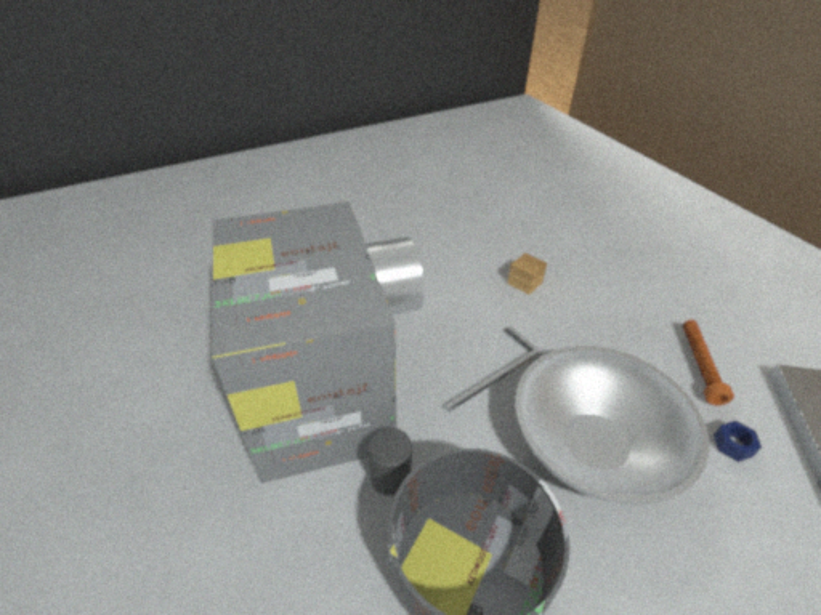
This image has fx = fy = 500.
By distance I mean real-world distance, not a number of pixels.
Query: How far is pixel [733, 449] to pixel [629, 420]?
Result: 5.5 cm
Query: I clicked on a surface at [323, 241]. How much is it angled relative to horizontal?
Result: 0 degrees
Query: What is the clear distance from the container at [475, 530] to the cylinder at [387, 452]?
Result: 1.3 cm
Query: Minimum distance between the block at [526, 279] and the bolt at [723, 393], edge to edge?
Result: 10.2 cm
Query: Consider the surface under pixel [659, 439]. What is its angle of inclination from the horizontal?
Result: 35 degrees
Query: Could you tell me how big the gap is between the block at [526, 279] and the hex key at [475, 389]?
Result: 4.3 cm
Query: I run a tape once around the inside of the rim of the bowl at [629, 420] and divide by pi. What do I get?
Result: 9.4 cm
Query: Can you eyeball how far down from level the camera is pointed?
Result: 43 degrees
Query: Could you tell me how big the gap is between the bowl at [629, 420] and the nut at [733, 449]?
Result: 2.4 cm
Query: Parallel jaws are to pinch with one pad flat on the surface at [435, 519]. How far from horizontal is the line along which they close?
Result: 90 degrees
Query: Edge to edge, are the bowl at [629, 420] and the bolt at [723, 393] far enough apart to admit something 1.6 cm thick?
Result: yes
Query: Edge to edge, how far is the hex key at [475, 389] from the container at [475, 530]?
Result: 5.4 cm
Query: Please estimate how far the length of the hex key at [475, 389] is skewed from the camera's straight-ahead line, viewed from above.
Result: 53 degrees
